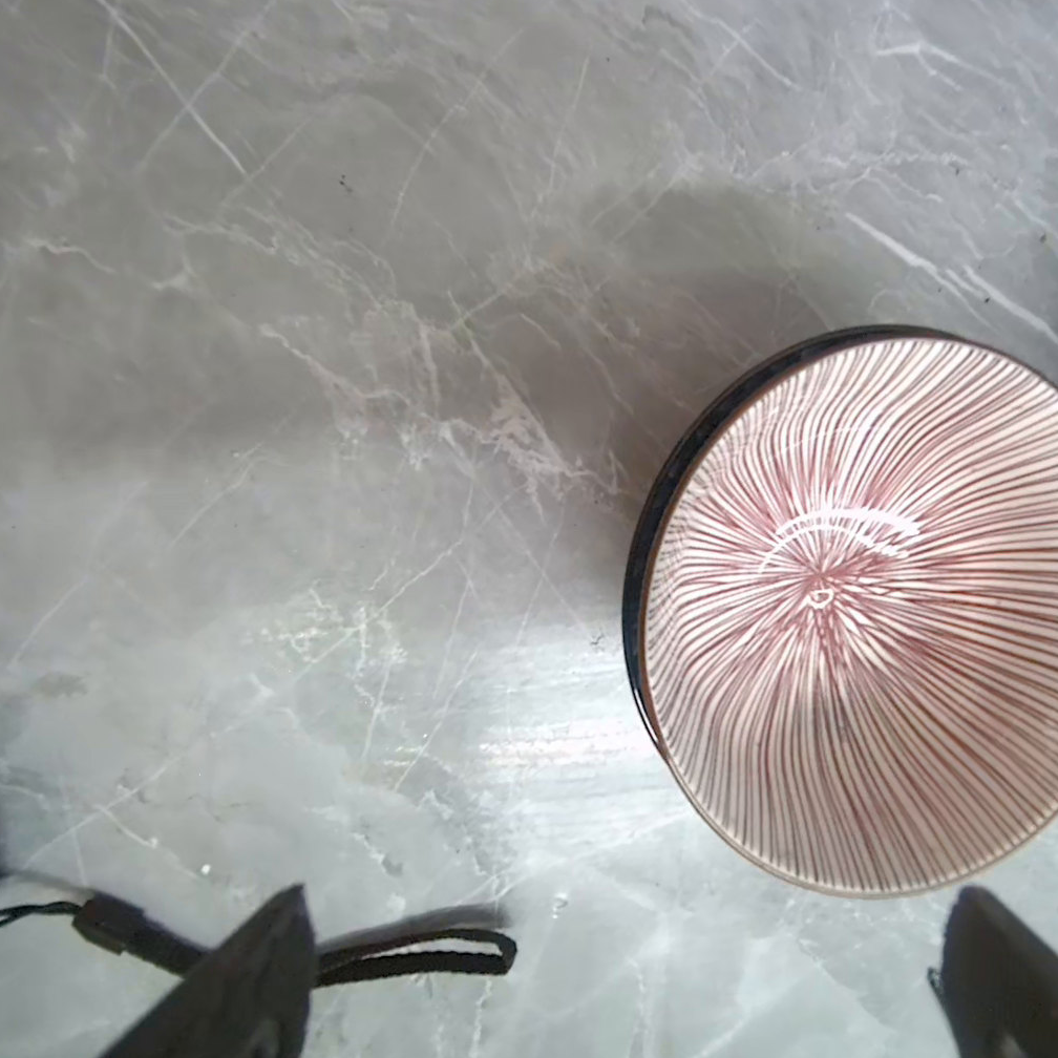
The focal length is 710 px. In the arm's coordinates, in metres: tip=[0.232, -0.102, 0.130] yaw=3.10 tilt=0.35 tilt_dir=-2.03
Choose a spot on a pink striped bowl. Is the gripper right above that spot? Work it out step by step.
Pink striped bowl: pixel (885, 577)
Spot straight below the gripper: (568, 643)
Error right in the image: about 0.086 m
Error up in the image: about 0.022 m
Image right, in the arm's axes = (cos(yaw), sin(yaw)) = (cos(3.10), sin(3.10)) = (-0.999, 0.042)
Image up, in the arm's axes = (-sin(yaw), cos(yaw)) = (-0.042, -0.999)
Move = error right * image right + error up * image up = 0.086 * (-0.999, 0.042) + 0.022 * (-0.042, -0.999) = (-0.087, -0.018) m
Goal = tip + move = (0.232, -0.102) + (-0.087, -0.018) = (0.145, -0.120) m
Distance to move = sqrt((-0.087)^2 + (-0.018)^2) = 0.089 m
Lined up (within 0.02 m)? 0.089 >= 0.02, so no
